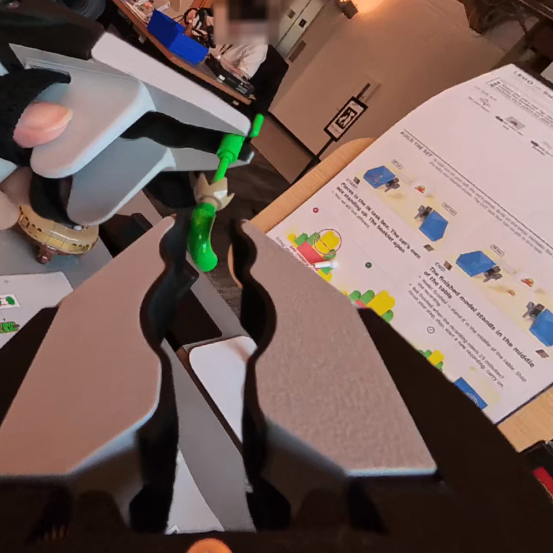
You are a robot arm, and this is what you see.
Input: How far into the scene is pixel column 50, row 386, counting from the camera? Measure in centimeters. Tell me briefly.
Output: Around 7.3 centimetres.
Input: For this image, determine the depth of pixel column 363, row 517. Measure in centimeters. Tell me briefly.
Output: Estimated at 6.5 centimetres.
Input: How far from pixel column 363, row 517 is pixel column 393, row 430? Measure in centimeters. Tell me briefly.
Output: My estimate is 1.4 centimetres.
